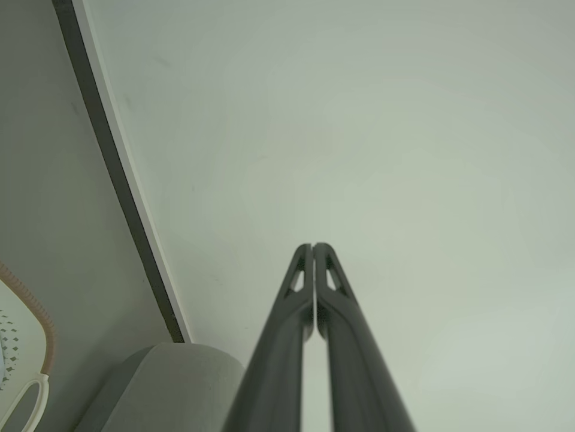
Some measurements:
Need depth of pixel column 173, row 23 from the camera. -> approximately 579 millimeters
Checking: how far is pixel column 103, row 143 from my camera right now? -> approximately 695 millimeters
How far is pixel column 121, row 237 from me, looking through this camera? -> approximately 756 millimeters
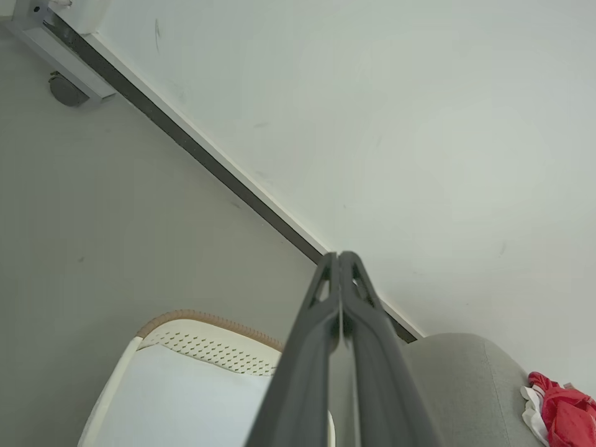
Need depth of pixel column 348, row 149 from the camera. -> approximately 686 millimeters
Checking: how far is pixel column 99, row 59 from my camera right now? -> approximately 698 millimeters
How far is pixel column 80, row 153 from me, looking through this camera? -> approximately 597 millimeters
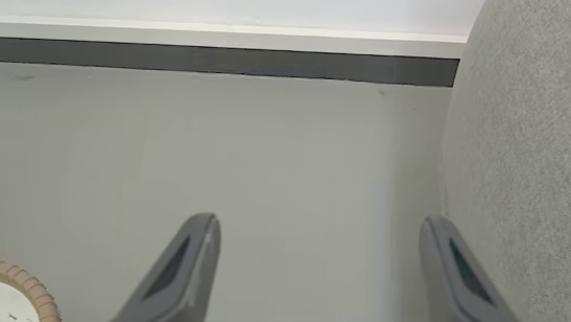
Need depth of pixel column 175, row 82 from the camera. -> approximately 678 millimeters
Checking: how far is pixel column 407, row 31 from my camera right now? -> approximately 603 millimeters
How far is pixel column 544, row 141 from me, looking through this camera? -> approximately 205 millimeters
